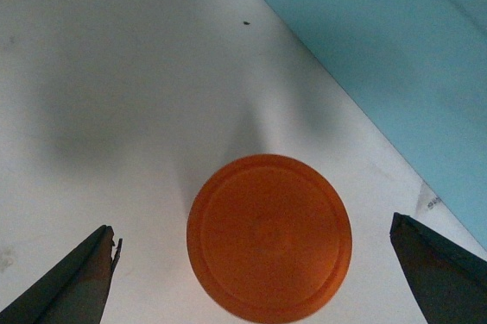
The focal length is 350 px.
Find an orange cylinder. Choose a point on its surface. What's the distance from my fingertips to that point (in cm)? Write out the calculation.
Where the fingertips would meet: at (238, 228), depth ≈ 10.0 cm
Orange cylinder: at (269, 239), depth ≈ 8.9 cm
Forward = object depth − fingertip depth = 8.9 − 10.0 = -1.1 cm
Right of the fingertips ≈ 0.7 cm
Down from the fingertips ≈ 0.0 cm
Straight-line distance = √(forward² + right² + down²) = √((-1.1)² + 0.7² + 0.0²) = 1.3 cm
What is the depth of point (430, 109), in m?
0.145
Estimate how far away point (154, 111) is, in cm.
18.1
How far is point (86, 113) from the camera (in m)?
0.178
